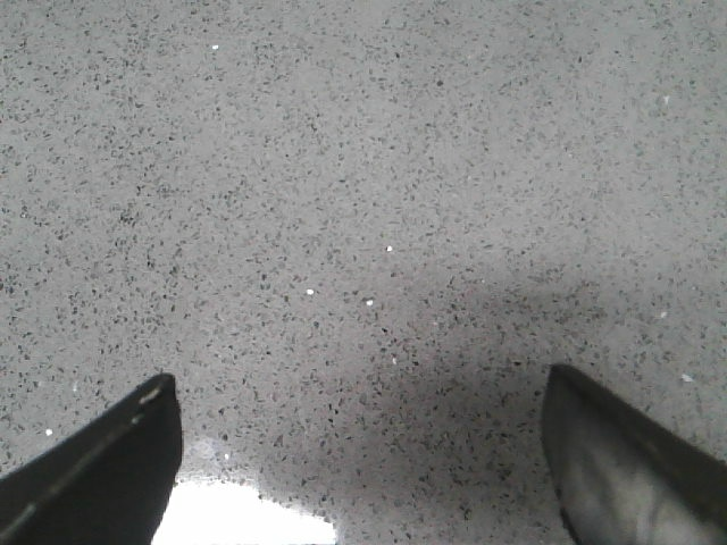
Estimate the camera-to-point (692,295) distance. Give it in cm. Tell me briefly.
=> The camera sees point (692,295) at a depth of 25.8 centimetres.
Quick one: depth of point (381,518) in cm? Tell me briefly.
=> Looking through the camera, point (381,518) is about 23.3 centimetres away.
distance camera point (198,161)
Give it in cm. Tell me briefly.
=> Seen from the camera, point (198,161) lies at a depth of 27.8 centimetres.
